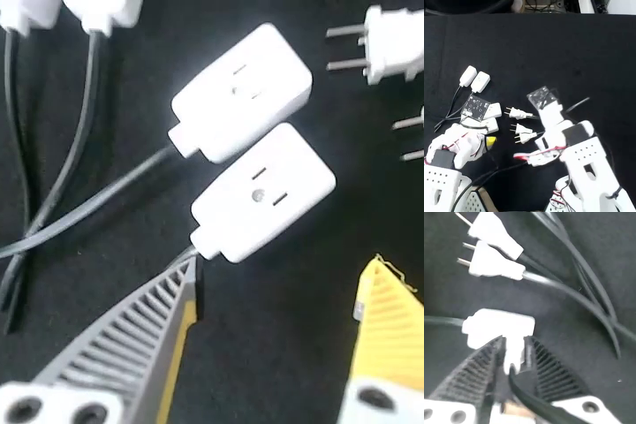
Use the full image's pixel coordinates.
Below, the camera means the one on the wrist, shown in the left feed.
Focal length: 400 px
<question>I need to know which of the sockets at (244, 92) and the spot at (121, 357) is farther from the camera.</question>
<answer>the sockets at (244, 92)</answer>
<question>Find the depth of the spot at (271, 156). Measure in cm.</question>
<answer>approx. 14.8 centimetres</answer>
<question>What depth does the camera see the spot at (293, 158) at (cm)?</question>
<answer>approx. 14.6 centimetres</answer>
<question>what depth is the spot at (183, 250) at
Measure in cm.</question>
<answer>approx. 17.1 centimetres</answer>
